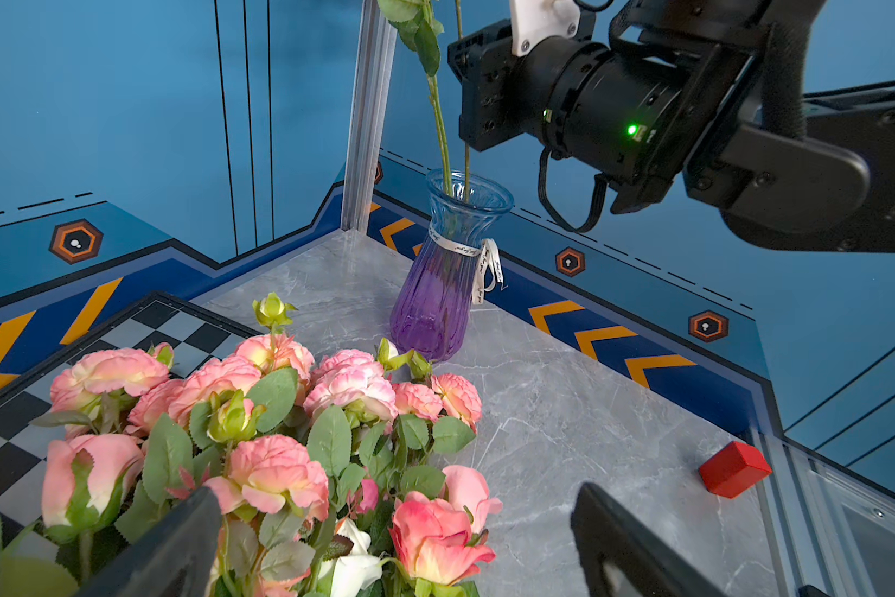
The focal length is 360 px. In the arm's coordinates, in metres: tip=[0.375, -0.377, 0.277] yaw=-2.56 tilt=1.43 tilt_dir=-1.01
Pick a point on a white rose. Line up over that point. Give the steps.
White rose: pixel (351, 570)
Where the gripper would land: below the picture
Gap right in the picture ≈ 0.005 m
Gap up in the picture ≈ 0.055 m
Picture right, in the arm's axes = (cos(yaw), sin(yaw)) = (cos(-2.56), sin(-2.56)) = (-0.836, -0.549)
Picture up, in the arm's axes = (-sin(yaw), cos(yaw)) = (0.549, -0.836)
Move = gap right × picture right + gap up × picture up = 0.005 × (-0.836, -0.549) + 0.055 × (0.549, -0.836) = (0.026, -0.049) m
Goal = tip + move = (0.375, -0.377) + (0.026, -0.049) = (0.401, -0.426) m
Distance to move = √(0.026² + (-0.049)²) = 0.055 m
Already lined up (within 0.02 m)? 0.055 ≥ 0.02, so no
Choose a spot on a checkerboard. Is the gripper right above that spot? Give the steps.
Checkerboard: pixel (161, 327)
Where the gripper would land: below the picture
Gap right in the picture ≈ -0.230 m
Gap up in the picture ≈ 0.267 m
Picture right, in the arm's axes = (cos(yaw), sin(yaw)) = (cos(-2.56), sin(-2.56)) = (-0.836, -0.549)
Picture up, in the arm's axes = (-sin(yaw), cos(yaw)) = (0.549, -0.836)
Move = gap right × picture right + gap up × picture up = -0.230 × (-0.836, -0.549) + 0.267 × (0.549, -0.836) = (0.339, -0.097) m
Goal = tip + move = (0.375, -0.377) + (0.339, -0.097) = (0.714, -0.474) m
Distance to move = √(0.339² + (-0.097)²) = 0.353 m
Lined up (within 0.02 m)? 0.353 ≥ 0.02, so no
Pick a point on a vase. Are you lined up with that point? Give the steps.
Vase: pixel (445, 270)
Where the gripper would land: below the picture
Gap right in the picture ≈ 0.077 m
Gap up in the picture ≈ 0.319 m
Picture right, in the arm's axes = (cos(yaw), sin(yaw)) = (cos(-2.56), sin(-2.56)) = (-0.836, -0.549)
Picture up, in the arm's axes = (-sin(yaw), cos(yaw)) = (0.549, -0.836)
Move = gap right × picture right + gap up × picture up = 0.077 × (-0.836, -0.549) + 0.319 × (0.549, -0.836) = (0.111, -0.309) m
Goal = tip + move = (0.375, -0.377) + (0.111, -0.309) = (0.486, -0.686) m
Distance to move = √(0.111² + (-0.309)²) = 0.328 m
Lined up (within 0.02 m)? 0.328 ≥ 0.02, so no
